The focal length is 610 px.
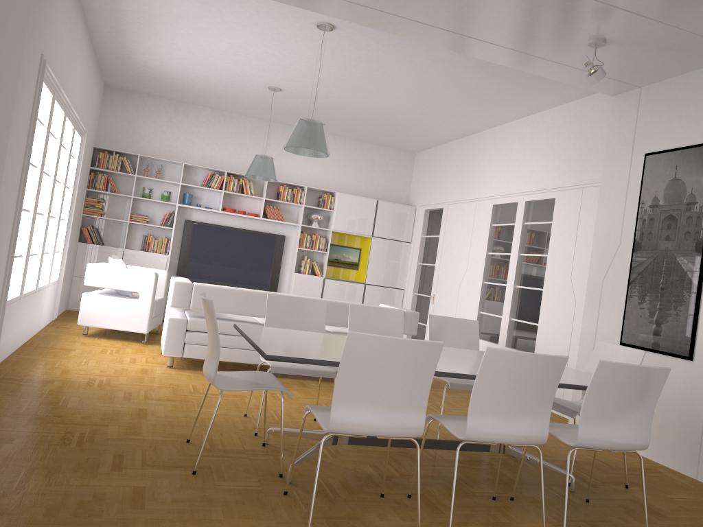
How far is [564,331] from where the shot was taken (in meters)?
6.56

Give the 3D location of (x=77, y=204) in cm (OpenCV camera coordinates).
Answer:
(-380, -65, 843)

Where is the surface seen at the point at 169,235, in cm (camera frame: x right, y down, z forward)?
(-292, -25, 976)

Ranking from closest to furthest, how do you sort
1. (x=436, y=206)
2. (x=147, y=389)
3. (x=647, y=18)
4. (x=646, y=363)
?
(x=647, y=18)
(x=147, y=389)
(x=646, y=363)
(x=436, y=206)

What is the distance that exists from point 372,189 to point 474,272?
3.06 metres

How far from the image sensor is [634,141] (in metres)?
5.79

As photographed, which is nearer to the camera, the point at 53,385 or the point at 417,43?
the point at 53,385

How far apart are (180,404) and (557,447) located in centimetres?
306

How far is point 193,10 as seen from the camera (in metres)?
6.00

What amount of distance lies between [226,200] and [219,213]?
287 mm

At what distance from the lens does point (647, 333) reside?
526 centimetres

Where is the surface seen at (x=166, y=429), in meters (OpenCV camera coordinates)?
(-1.19, 1.16, 3.93)

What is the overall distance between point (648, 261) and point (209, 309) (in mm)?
3977

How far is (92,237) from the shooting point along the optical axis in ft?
30.2

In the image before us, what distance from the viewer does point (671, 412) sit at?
16.2ft

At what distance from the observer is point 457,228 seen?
30.3 ft

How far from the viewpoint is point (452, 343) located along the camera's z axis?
16.6 ft

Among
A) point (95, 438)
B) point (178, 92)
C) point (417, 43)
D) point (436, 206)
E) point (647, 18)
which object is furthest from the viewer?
point (436, 206)

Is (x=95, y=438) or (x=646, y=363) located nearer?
(x=95, y=438)

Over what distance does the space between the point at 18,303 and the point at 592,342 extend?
5370 mm

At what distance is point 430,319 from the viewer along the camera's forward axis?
504 cm

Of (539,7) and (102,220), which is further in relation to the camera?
(102,220)

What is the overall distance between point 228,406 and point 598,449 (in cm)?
274
